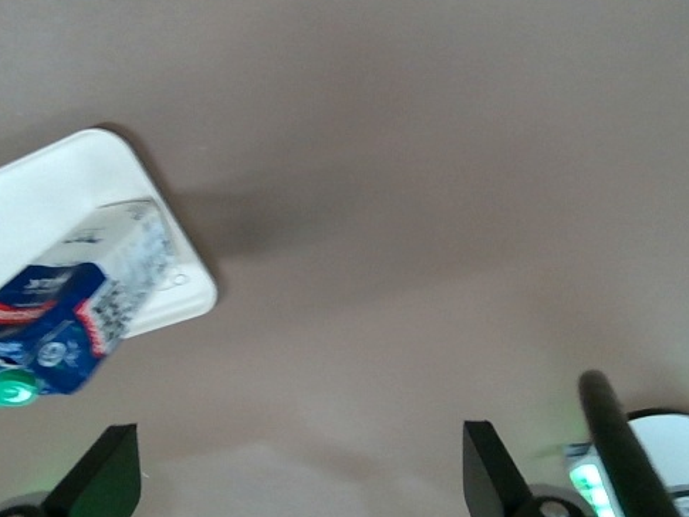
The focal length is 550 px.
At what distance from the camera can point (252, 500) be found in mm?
768

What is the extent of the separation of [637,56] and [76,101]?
18.51 inches

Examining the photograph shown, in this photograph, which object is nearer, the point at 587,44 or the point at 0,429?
the point at 587,44

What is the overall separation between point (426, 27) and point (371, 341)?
32.2cm

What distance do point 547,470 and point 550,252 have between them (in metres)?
0.316

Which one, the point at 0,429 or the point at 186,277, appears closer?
the point at 186,277

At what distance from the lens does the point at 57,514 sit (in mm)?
114

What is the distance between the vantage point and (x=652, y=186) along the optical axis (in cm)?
47.2

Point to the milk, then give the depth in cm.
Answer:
[56,314], 38.6 cm

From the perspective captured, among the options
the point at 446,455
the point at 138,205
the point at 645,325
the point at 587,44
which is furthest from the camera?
the point at 446,455

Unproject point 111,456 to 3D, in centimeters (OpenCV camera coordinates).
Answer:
(-5.6, 4.7, 13.2)

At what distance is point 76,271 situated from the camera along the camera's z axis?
0.421m

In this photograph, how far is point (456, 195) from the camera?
49.4 cm

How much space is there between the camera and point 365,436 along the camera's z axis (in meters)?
0.677

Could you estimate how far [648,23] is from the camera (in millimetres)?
402

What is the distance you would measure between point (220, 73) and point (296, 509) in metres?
0.593

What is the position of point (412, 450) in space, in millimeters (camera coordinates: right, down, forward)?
(83, 234, 683)

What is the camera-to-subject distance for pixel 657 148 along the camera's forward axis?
1.487 ft
